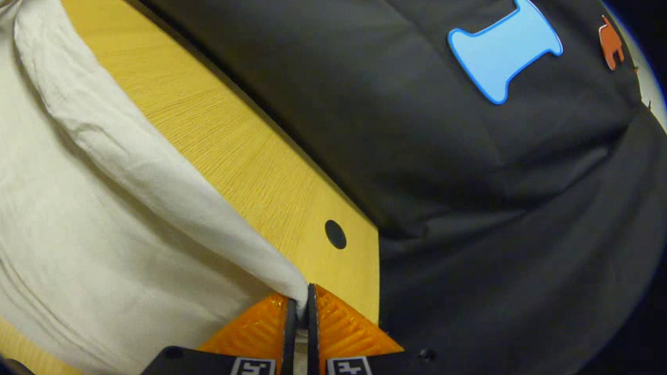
which one is more distant the surface at x=506, y=137 or the surface at x=417, y=226
Answer in a sentence.
Answer: I'd go with the surface at x=417, y=226.
So how far away from us is the surface at x=462, y=270 in this picture? Answer in a sentence.
Answer: The camera is 619 millimetres from the surface at x=462, y=270.
What's the range from the camera to the surface at x=338, y=52? Tell me briefly.
Answer: Approximately 317 millimetres.
Quick check: how far is the surface at x=462, y=270 from the surface at x=506, y=137? Tell me briefly.
Answer: approx 438 millimetres
Measured from the camera, is the surface at x=277, y=0 farther than the surface at x=461, y=86?
Answer: no
Are the camera and the surface at x=409, y=292 separated by more than 1000 millimetres?
Answer: no
Next, the distance between the surface at x=409, y=292 and the surface at x=338, y=52. Answer in a sentence.
Answer: The distance is about 712 millimetres.
